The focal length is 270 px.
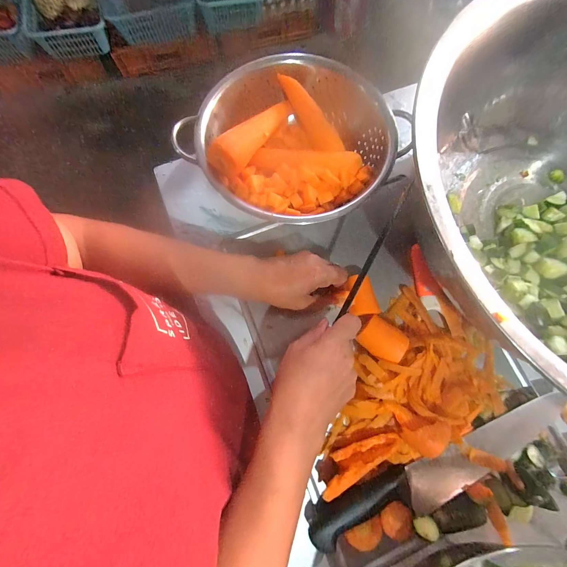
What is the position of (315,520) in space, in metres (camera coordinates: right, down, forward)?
(0.036, 0.274, 0.339)

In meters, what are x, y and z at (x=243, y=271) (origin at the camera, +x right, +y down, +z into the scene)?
(-0.049, -0.017, 0.328)

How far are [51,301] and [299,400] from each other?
20.5cm

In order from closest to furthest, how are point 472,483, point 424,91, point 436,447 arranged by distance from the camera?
point 424,91
point 436,447
point 472,483

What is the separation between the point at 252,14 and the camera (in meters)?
1.23

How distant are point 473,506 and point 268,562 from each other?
28.5cm

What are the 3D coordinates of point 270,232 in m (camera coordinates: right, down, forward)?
(-0.022, -0.083, 0.424)

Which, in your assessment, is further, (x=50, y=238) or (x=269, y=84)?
(x=269, y=84)

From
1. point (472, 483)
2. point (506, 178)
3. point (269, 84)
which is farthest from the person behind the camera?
point (506, 178)

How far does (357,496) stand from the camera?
349mm

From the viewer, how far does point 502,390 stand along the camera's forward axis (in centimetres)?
38.0

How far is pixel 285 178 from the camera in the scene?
1.212ft

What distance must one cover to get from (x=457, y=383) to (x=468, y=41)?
1.349 feet

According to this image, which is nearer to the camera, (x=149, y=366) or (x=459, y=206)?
(x=149, y=366)

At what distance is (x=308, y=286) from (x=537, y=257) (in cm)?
33.6

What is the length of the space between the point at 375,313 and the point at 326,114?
1.081 ft

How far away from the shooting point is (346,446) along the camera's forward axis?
356 millimetres

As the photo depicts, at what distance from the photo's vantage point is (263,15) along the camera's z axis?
125.8 centimetres

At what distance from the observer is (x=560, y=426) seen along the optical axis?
1.256ft

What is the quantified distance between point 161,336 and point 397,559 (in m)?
0.39

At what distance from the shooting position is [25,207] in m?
0.23

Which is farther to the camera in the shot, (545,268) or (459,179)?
(459,179)

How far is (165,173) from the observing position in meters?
0.44
